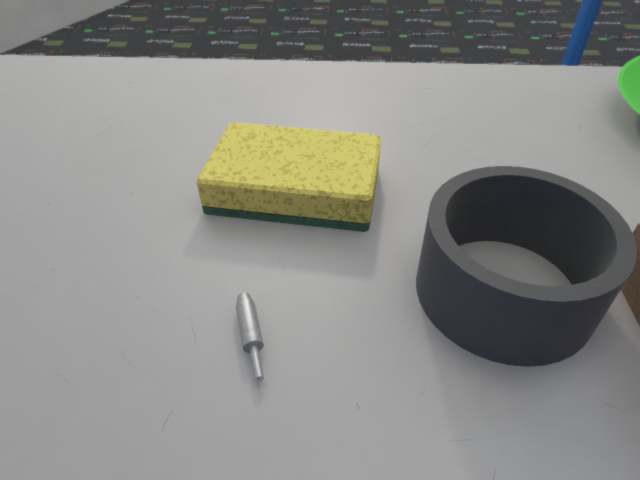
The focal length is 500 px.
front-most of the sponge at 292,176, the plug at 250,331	The plug
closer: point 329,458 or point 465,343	Point 329,458
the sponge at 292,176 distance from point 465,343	13.5 centimeters
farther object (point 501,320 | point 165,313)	Point 165,313
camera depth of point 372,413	21.8 centimeters
